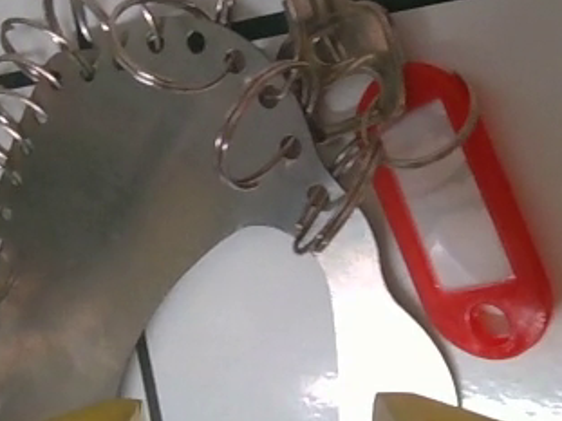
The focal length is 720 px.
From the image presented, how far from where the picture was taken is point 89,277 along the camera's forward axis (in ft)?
0.535

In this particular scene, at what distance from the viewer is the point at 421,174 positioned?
4.66 inches

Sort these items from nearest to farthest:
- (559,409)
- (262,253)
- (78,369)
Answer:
(559,409) → (262,253) → (78,369)

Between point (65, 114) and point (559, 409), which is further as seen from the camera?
point (65, 114)

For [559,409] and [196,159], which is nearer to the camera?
[559,409]

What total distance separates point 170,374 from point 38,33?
8.3 cm

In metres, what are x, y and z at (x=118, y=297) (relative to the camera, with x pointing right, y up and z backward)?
(-0.037, -0.019, -0.161)

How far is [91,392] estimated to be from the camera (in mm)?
173

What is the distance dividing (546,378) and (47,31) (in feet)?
0.397

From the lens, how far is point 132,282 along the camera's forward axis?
0.518 ft

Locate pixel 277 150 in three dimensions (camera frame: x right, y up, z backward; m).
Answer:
(-0.001, 0.011, -0.129)

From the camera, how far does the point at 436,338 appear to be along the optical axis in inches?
4.91

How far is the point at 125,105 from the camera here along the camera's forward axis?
5.74 inches

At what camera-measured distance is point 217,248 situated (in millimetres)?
145

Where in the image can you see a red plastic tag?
(461, 208)

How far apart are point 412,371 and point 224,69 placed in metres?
0.064

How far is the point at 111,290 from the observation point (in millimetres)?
161

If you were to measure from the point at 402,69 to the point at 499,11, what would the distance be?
0.017 m
